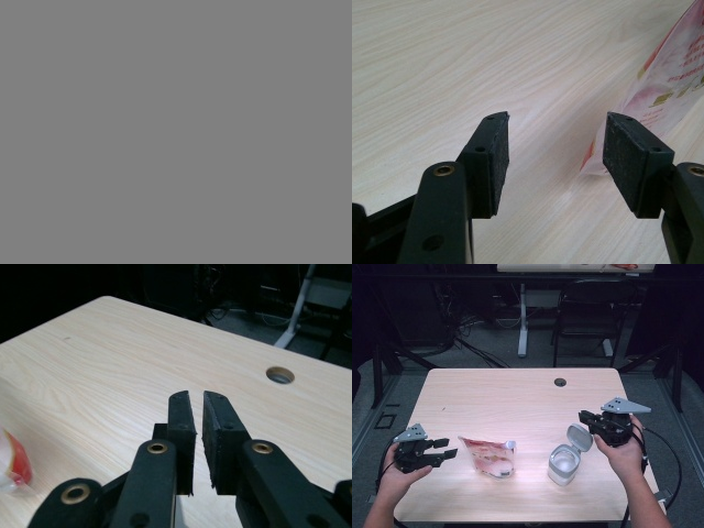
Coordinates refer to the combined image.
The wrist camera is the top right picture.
Q: Between the spot at pixel (410, 44) and the pouch @ (693, 61), what's the distance?
A: About 30.6 cm
Q: The pouch @ (693, 61): more than 30 cm from the lens or not?
A: No
Q: depth from camera for the spot at pixel (453, 141)
A: About 23.7 cm
Q: Calculate the distance from the spot at pixel (645, 47) to the spot at pixel (457, 81).
A: About 28.1 cm
Q: For this image, determine the depth of the spot at pixel (457, 81).
A: About 28.0 cm
Q: From the camera's point of view, is the spot at pixel (384, 167) or the spot at pixel (533, 56) farther away?
A: The spot at pixel (533, 56)
